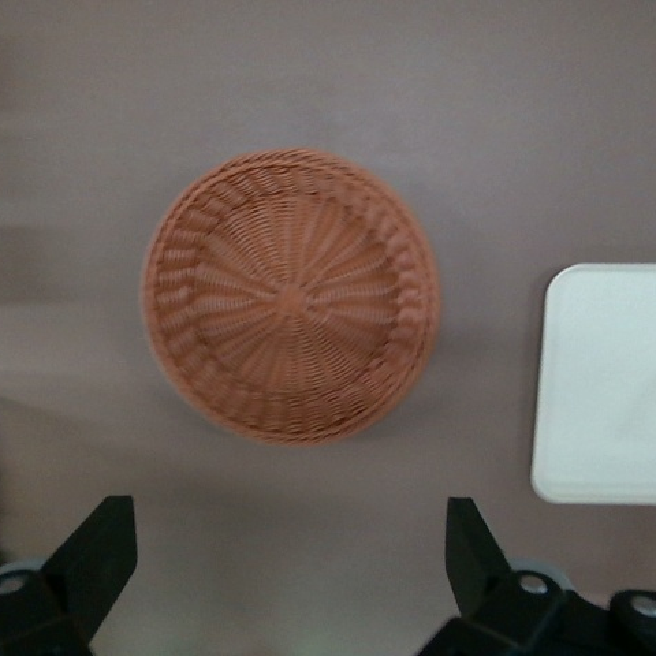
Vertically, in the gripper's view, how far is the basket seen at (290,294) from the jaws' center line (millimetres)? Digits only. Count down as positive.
-28

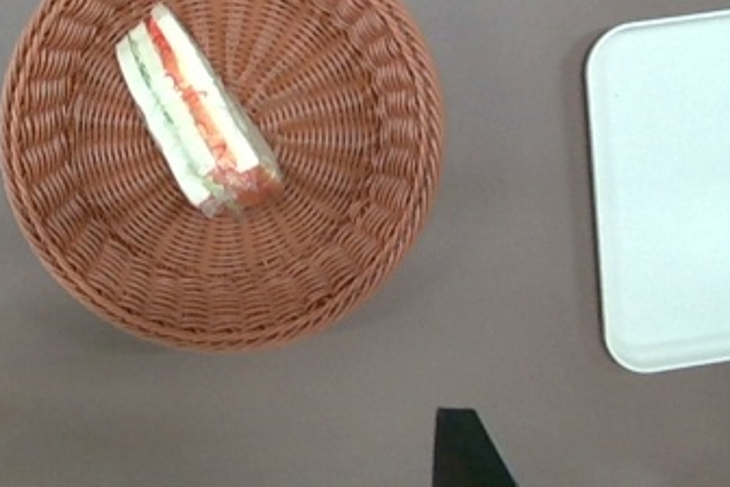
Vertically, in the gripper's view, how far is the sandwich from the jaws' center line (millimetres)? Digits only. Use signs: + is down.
-15

